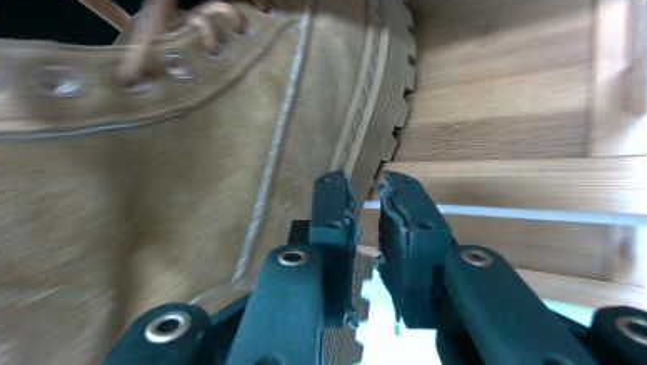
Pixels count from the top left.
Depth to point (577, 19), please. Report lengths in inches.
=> ~5.5 in.
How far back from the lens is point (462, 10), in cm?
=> ~17.3 cm.
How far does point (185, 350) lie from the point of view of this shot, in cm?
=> ~5.4 cm.
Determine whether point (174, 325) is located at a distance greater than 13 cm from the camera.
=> No.
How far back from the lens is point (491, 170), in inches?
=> ~5.6 in.
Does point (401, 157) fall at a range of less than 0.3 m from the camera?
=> Yes.
